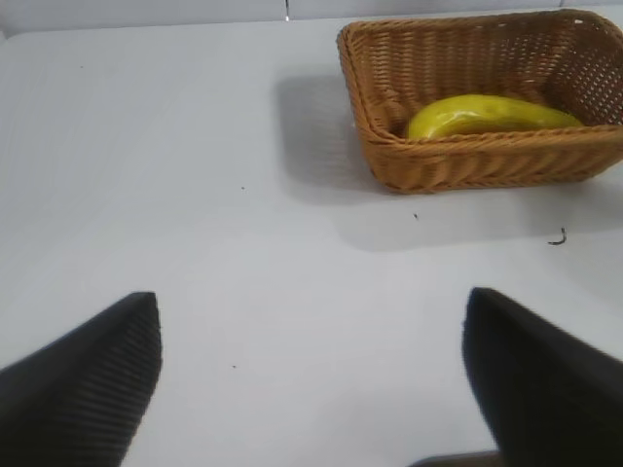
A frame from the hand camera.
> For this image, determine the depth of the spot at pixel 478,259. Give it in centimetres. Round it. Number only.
40
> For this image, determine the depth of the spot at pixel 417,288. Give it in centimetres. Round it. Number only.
38
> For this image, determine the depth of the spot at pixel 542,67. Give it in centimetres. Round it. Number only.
51
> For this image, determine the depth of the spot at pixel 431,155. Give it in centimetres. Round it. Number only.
36
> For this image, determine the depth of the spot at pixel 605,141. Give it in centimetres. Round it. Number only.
38
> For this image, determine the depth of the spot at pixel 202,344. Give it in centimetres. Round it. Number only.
35
